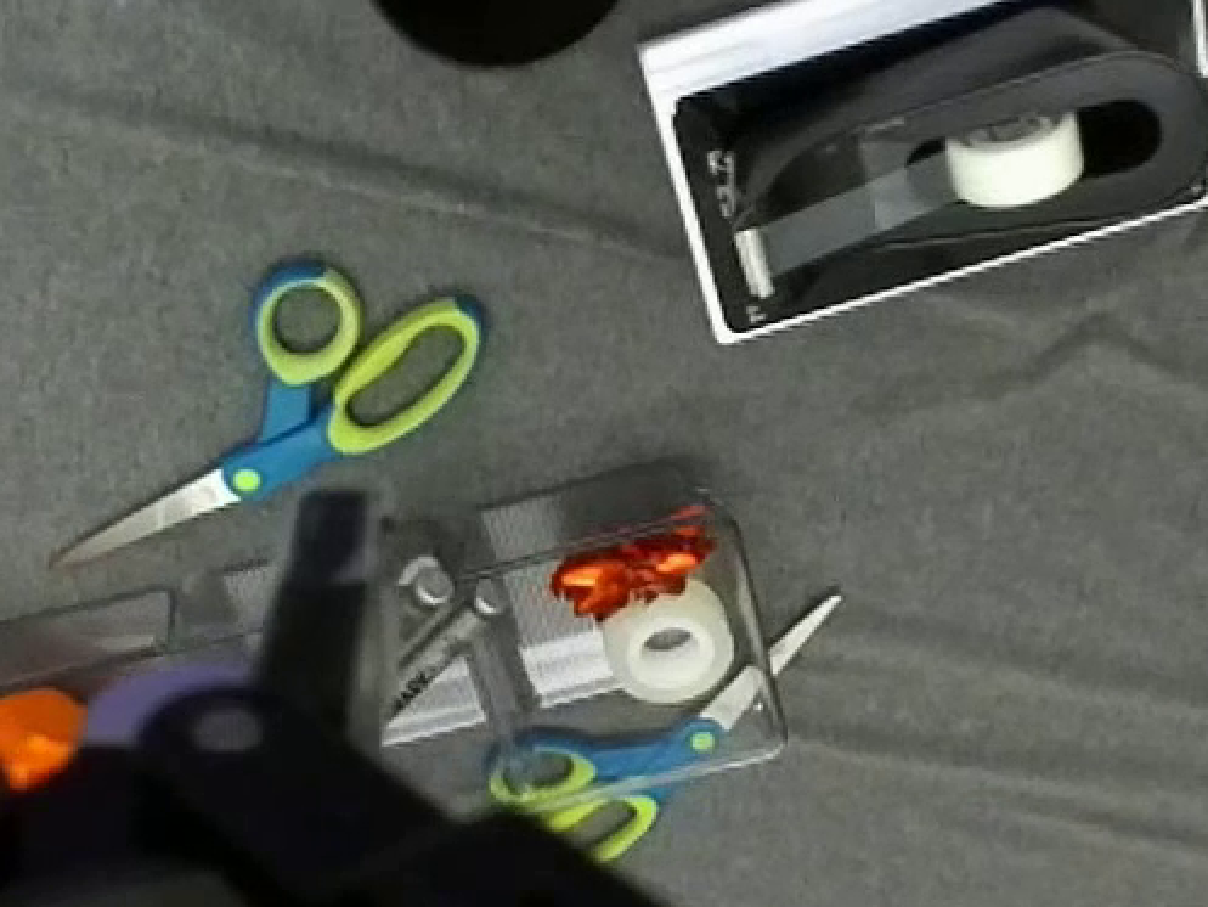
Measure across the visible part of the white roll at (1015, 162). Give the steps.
Physical size ≈ 4.4 cm
Edges: (949, 179), (1081, 146)
Apparent size = √((1081 − 949)² + (179 − 146)²) = 136 px
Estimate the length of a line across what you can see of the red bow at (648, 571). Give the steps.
Physical size ≈ 6.1 cm
Edges: (559, 595), (705, 556)
Apparent size = √((705 − 559)² + (595 − 556)²) = 151 px
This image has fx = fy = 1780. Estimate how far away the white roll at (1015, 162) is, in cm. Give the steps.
Depth = focal length × physical size ÷ apparent size = 1780 × 4.4 ÷ 136 = 57.6 cm
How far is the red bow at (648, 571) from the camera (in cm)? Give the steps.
Depth = focal length × physical size ÷ apparent size = 1780 × 6.1 ÷ 151 = 71.9 cm
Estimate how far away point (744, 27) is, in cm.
63.3
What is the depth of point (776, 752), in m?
0.807
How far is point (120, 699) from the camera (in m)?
0.745
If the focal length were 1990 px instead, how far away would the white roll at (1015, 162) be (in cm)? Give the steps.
Depth = focal length × physical size ÷ apparent size = 1990 × 4.4 ÷ 136 = 64.4 cm
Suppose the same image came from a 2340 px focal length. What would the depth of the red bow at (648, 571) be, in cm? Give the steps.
Depth = focal length × physical size ÷ apparent size = 2340 × 6.1 ÷ 151 = 94.5 cm
